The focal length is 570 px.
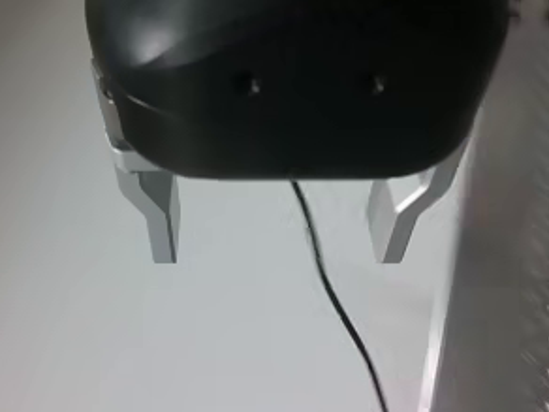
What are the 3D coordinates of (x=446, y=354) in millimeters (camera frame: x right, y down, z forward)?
(106, 92, 359)

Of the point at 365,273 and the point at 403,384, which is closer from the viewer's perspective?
the point at 403,384

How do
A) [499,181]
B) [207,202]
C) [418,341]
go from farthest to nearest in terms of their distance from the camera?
[207,202]
[499,181]
[418,341]

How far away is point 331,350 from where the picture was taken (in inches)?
15.18

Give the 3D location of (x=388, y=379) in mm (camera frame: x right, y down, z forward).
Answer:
(72, 110, 365)

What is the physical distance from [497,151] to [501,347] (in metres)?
0.158

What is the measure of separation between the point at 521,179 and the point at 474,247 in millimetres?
70

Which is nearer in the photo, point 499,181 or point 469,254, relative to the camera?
point 469,254

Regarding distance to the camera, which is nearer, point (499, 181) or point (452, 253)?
point (452, 253)

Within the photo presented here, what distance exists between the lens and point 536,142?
0.449 meters

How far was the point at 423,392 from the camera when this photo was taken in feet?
1.159

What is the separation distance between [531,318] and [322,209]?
0.533ft

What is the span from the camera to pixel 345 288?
1.336ft

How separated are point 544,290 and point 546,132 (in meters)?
0.137

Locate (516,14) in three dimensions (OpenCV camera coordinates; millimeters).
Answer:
(214, -170, 535)

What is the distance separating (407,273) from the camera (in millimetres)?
406

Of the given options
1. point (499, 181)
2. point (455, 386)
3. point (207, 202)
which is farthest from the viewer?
point (207, 202)

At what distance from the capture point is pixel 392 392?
0.360 m

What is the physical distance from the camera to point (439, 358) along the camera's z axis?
36.2cm

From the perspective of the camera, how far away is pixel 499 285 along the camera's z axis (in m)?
0.383

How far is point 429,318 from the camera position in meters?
0.383

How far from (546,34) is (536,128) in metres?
0.111

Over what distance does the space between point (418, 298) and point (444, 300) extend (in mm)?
17
